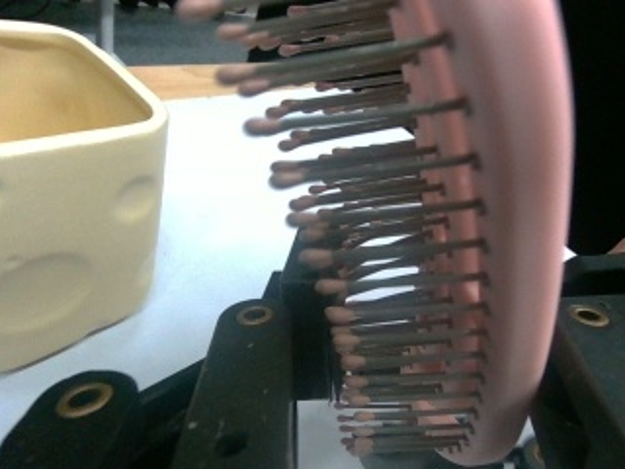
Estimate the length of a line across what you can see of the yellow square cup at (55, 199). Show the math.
Real size: about 13.4 cm
Edge pixels: (55, 28), (55, 350)
Size in pixels = 350 - 28 = 322 px
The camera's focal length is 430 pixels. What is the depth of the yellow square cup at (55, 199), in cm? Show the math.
Distance = focal length * real size / size in pixels = 430 * 13.4 / 322 = 17.9 cm
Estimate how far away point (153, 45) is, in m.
1.78
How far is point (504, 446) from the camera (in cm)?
7.7
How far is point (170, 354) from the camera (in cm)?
20.7
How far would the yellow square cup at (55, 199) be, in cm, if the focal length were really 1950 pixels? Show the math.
Distance = focal length * real size / size in pixels = 1950 * 13.4 / 322 = 81.1 cm
